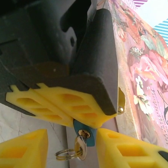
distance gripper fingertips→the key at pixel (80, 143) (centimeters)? 0.7 cm.
